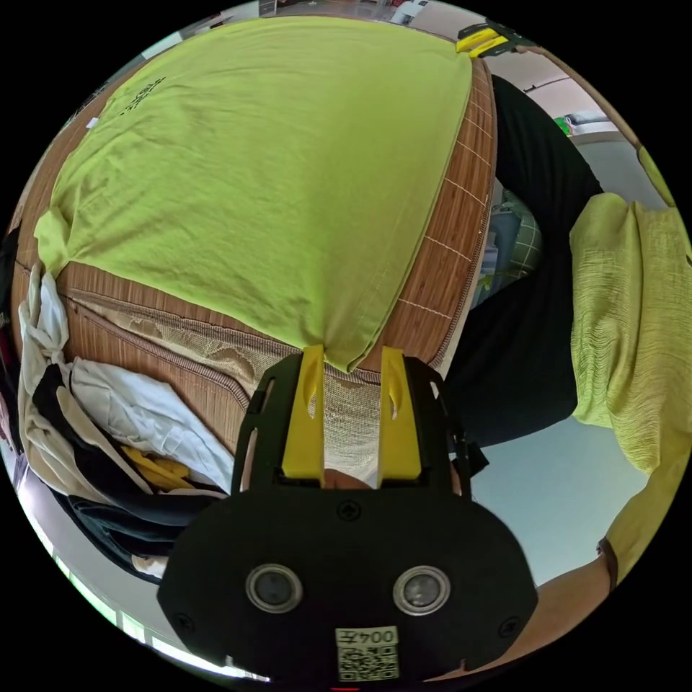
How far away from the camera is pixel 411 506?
0.05 meters

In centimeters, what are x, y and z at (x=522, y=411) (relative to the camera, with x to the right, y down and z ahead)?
(26.5, 9.0, 23.4)

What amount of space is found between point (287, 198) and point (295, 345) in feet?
0.46

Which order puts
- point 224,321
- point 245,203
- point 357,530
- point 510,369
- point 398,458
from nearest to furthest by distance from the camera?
point 357,530 < point 398,458 < point 245,203 < point 224,321 < point 510,369

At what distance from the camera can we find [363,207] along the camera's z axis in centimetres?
15.8

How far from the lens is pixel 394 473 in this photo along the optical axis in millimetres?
60

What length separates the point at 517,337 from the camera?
0.24m

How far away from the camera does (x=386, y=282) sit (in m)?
0.18

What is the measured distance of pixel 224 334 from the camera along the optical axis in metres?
0.19

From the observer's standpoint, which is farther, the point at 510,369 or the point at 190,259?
the point at 510,369

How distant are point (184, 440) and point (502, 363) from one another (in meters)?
0.47

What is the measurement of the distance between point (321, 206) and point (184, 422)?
306 millimetres

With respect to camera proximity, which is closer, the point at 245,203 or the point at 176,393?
the point at 245,203

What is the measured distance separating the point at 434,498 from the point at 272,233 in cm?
21.1

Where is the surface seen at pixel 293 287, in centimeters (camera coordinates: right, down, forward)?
(-5.1, -5.9, 17.5)

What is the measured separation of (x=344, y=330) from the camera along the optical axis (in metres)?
0.18

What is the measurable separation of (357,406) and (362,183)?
21.6cm

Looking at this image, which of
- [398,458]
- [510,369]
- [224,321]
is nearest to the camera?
[398,458]

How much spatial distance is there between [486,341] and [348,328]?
0.21 m

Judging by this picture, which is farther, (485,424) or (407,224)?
(485,424)

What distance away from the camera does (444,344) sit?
20.5cm

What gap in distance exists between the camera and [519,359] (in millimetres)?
231

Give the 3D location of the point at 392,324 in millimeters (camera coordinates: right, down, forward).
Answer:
(41, -26, 188)
